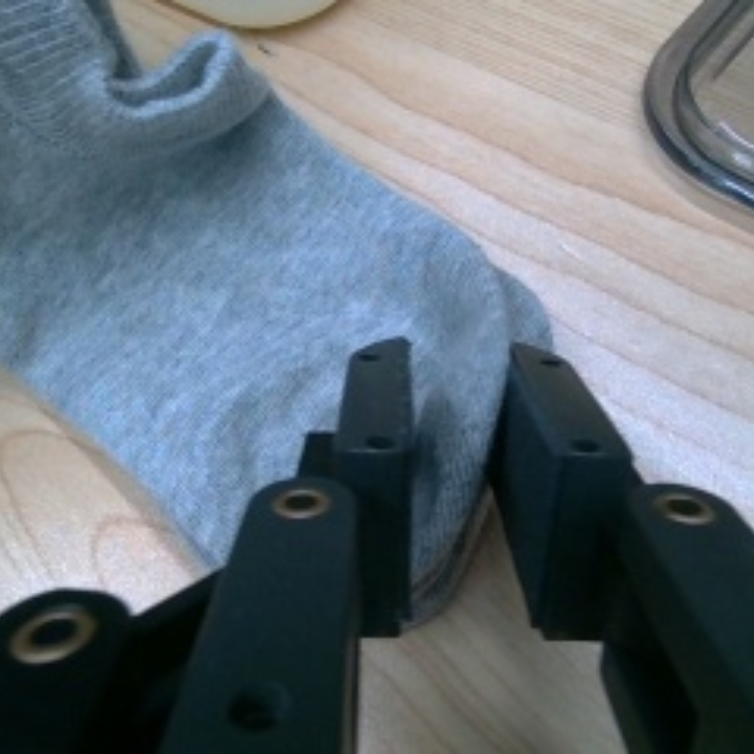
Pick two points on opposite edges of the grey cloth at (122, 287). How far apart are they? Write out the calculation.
Real size ≈ 7.2 cm
Opposite edges: (47, 399), (262, 82)
Size in the image = √((262 - 47)² + (399 - 82)²) = 383 px
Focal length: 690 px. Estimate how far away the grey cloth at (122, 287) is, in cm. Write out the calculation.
Distance = focal length · real size / size in the image = 690 · 7.2 / 383 = 13.0 cm
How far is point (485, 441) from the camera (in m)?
0.091
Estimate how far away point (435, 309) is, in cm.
11.0
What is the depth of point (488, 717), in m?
0.101
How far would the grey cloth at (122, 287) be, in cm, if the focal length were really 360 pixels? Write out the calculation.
Distance = focal length · real size / size in the image = 360 · 7.2 / 383 = 6.8 cm
